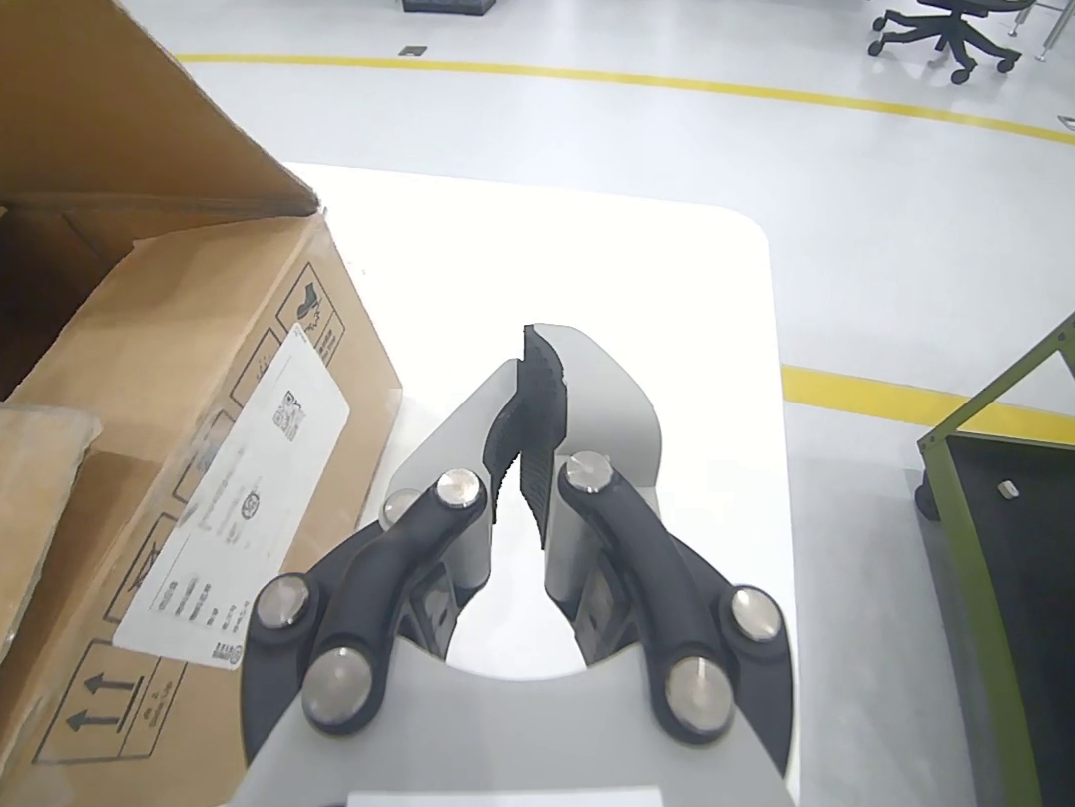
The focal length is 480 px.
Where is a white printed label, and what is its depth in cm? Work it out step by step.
Pixel: (234, 532)
Endpoints: (170, 658), (328, 372)
Apparent size = sqrt((328 - 170)**2 + (658 - 372)**2) = 327 px
Actual size ~ 13.4 cm
Depth = focal length * actual size / apparent size = 480 * 13.4 / 327 = 19.7 cm
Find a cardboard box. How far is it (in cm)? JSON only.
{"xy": [34, 294], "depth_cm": 30.7}
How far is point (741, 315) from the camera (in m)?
0.376
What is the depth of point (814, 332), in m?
1.112
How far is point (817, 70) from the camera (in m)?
1.948
